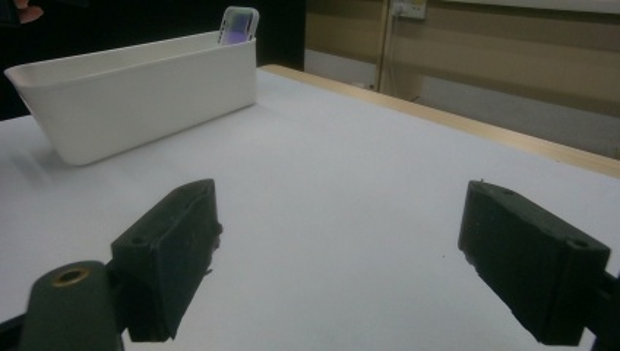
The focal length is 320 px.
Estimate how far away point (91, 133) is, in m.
0.34
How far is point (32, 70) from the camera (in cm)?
36.1
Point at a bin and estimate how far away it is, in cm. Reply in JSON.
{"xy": [138, 91], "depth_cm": 35.8}
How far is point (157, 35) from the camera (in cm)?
101.9
